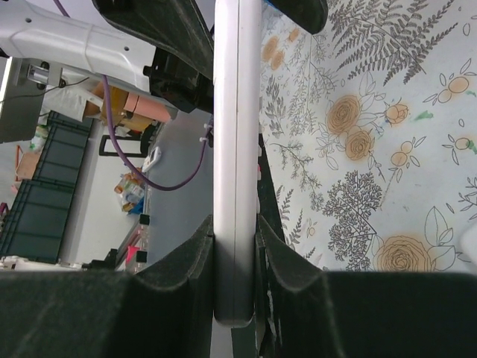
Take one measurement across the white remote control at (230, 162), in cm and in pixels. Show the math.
Physical size ~ 1.6 cm
Edge pixels: (213, 162), (257, 163)
Size in pixels = sqrt((257 - 213)**2 + (163 - 162)**2) = 44 px
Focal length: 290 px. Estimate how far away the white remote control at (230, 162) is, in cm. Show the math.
Depth = focal length * physical size / size in pixels = 290 * 1.6 / 44 = 10.5 cm
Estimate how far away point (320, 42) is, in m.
0.339
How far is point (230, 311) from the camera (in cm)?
11.2
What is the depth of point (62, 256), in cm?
201.3
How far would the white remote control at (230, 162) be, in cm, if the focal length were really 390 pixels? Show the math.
Depth = focal length * physical size / size in pixels = 390 * 1.6 / 44 = 14.2 cm
